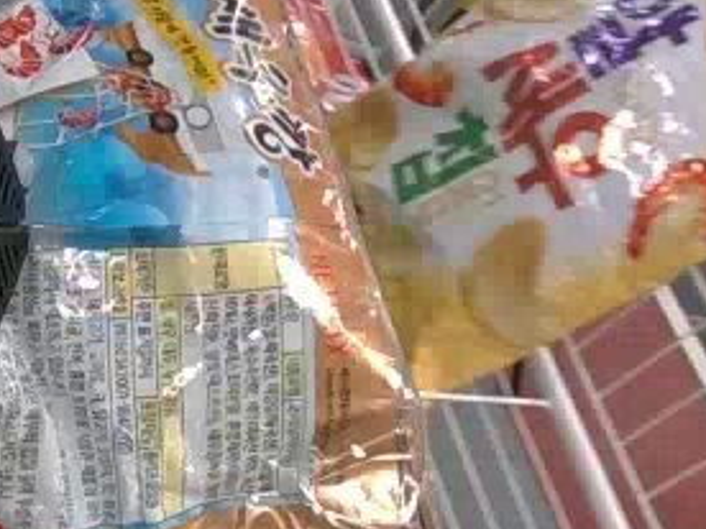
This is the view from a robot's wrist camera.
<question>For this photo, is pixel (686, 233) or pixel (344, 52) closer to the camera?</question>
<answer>Pixel (686, 233).</answer>
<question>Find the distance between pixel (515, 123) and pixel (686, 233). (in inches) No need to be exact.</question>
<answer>Straight line: 3 inches.</answer>
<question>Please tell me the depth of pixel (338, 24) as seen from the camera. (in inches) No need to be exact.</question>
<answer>25 inches from the camera.</answer>
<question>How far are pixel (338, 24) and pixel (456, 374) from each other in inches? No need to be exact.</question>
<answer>My estimate is 11 inches.</answer>
